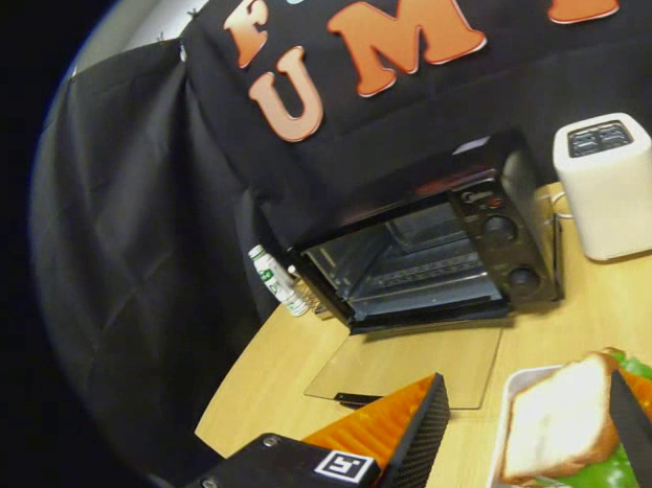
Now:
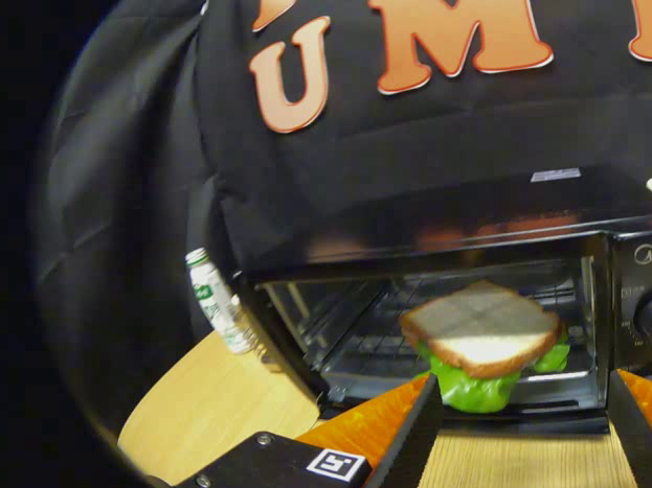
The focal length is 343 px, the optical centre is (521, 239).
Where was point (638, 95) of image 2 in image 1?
[567, 54]
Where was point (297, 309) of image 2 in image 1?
[328, 263]
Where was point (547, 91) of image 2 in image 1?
[491, 67]
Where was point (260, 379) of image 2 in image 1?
[314, 330]
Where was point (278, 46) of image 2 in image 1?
[268, 76]
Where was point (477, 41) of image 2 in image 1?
[423, 41]
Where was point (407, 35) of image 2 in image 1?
[367, 47]
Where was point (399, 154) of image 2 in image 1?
[391, 140]
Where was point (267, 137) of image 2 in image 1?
[284, 147]
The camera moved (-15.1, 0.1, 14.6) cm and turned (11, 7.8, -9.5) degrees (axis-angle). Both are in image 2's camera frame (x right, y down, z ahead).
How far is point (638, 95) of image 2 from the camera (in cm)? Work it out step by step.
In image 1: (567, 54)
Lens distortion: too large to triangulate
Depth by eye ≈ 56.5 cm
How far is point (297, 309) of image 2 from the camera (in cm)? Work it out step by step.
In image 1: (328, 263)
Lens distortion: too large to triangulate
Depth by eye ≈ 22.4 cm
